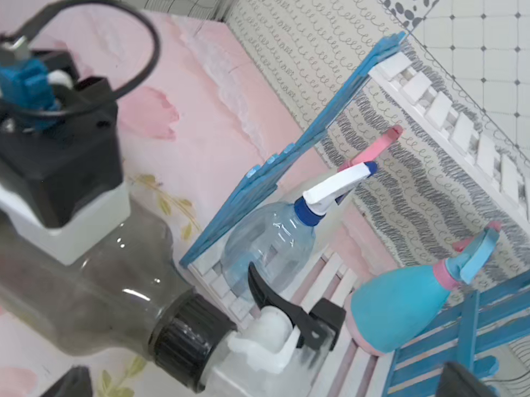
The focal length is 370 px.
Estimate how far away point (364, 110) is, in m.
0.705
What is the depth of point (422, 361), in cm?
45.6
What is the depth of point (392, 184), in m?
0.690
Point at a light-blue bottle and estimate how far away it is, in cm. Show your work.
Position in the image: (397, 302)
Edges: (351, 334), (495, 246)
Size in the image = sqrt((495 - 351)^2 + (334 - 246)^2) = 169 px
Actual size: about 19.9 cm
Distance = focal length * actual size / size in the image = 370 * 19.9 / 169 = 43.6 cm
